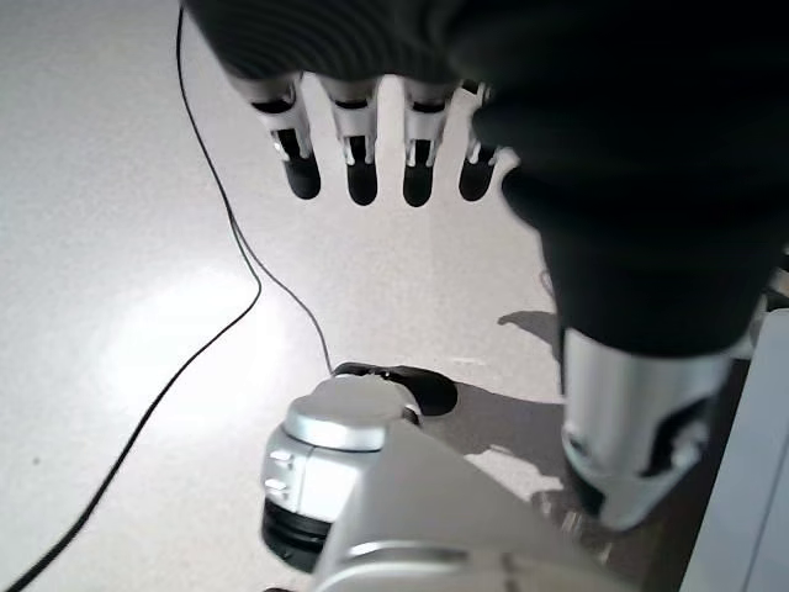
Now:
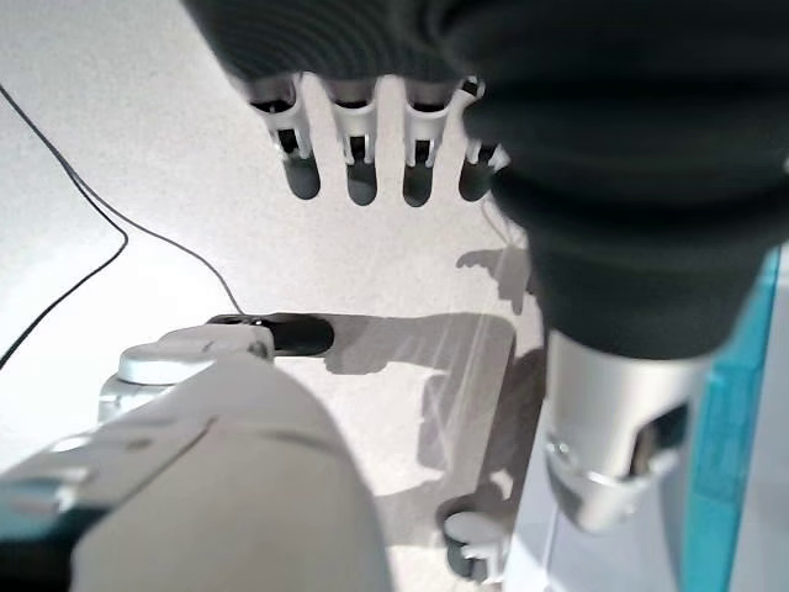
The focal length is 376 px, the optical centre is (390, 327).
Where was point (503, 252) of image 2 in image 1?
hidden
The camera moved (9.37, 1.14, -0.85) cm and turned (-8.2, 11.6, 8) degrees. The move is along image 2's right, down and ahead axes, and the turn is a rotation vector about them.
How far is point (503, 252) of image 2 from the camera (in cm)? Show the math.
Match in image 1: hidden, so can't triangulate
Estimated depth ≈ 63.2 cm
